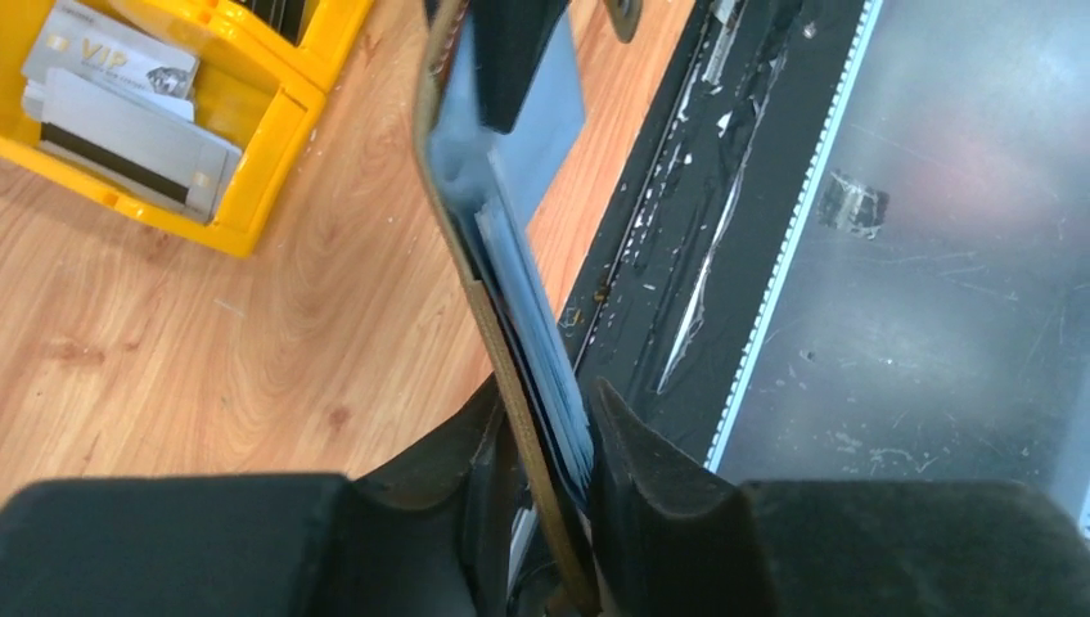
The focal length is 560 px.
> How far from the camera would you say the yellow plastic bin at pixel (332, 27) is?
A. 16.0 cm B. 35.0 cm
B. 35.0 cm
